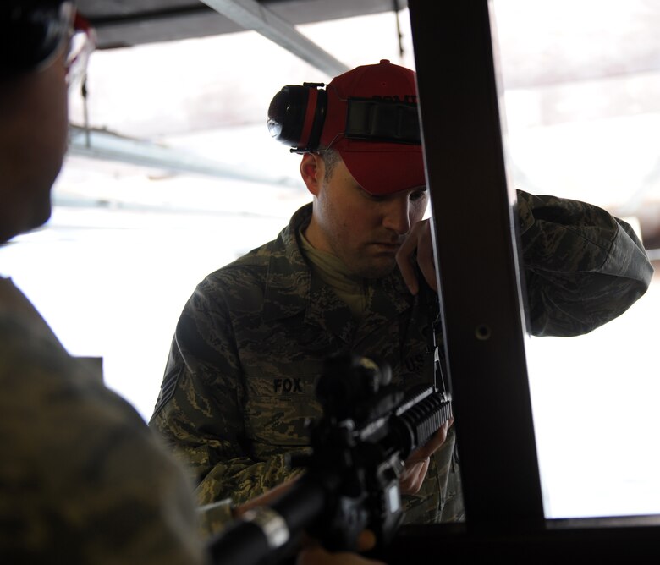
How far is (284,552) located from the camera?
53 centimetres

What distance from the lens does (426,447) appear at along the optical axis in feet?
3.74

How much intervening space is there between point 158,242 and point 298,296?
5.54 metres

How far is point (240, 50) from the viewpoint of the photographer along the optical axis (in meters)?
4.16

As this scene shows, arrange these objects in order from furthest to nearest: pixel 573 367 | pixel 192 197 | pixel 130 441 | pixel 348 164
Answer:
pixel 573 367
pixel 192 197
pixel 348 164
pixel 130 441

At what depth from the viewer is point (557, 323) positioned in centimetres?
166

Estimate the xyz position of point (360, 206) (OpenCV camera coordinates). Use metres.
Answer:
(0.07, -0.16, 1.56)

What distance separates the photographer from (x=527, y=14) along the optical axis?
12.5 feet

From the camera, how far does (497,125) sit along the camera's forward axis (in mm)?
844

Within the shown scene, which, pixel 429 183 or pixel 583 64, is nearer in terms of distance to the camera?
pixel 429 183

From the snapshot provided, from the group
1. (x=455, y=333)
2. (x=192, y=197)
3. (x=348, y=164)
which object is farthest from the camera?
(x=192, y=197)

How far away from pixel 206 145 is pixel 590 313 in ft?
12.9

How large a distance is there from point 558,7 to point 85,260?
14.5ft

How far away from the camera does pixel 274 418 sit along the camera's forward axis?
1.50m

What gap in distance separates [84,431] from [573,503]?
504cm

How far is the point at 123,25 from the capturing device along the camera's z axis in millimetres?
3299

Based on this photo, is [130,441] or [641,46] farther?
[641,46]

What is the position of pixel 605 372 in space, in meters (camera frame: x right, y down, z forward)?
(2.62, 0.86, 6.99)

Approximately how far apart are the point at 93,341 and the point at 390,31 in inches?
168

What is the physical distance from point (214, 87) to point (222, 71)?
0.20 m

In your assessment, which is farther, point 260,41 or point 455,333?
point 260,41

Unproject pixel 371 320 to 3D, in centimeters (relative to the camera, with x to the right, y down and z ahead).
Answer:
(9, 8, 158)

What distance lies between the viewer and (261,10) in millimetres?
2268
